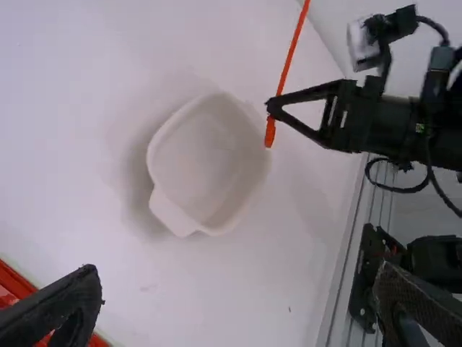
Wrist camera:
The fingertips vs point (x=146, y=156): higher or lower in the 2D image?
lower

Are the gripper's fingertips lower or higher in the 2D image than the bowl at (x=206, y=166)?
lower

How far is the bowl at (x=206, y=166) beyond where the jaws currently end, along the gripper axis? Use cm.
28.7

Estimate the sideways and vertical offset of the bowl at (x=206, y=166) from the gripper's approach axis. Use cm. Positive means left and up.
[+4.4, -8.7]

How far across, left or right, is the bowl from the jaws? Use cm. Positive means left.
+4.4

